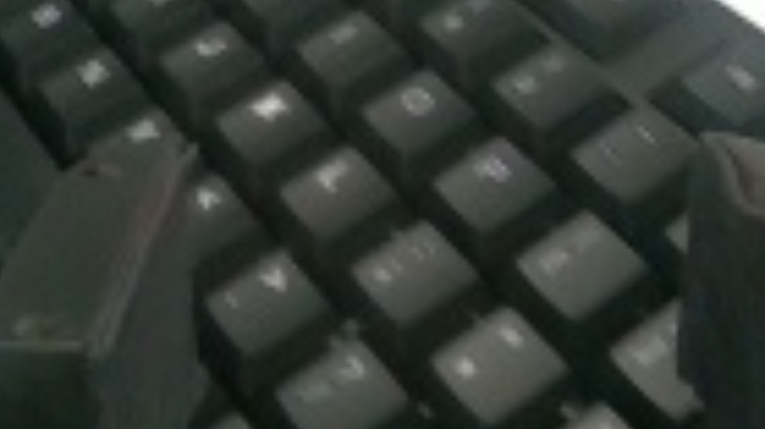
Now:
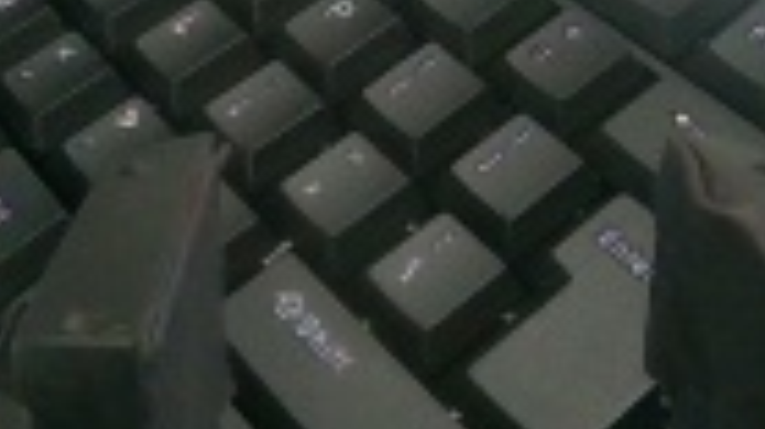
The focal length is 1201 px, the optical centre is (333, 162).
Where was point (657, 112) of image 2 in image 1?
out of view
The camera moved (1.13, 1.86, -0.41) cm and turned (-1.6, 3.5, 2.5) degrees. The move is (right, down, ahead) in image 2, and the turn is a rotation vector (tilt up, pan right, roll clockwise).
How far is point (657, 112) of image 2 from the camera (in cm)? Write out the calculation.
In image 1: out of view, so can't triangulate
Depth by eye ≈ 16.5 cm
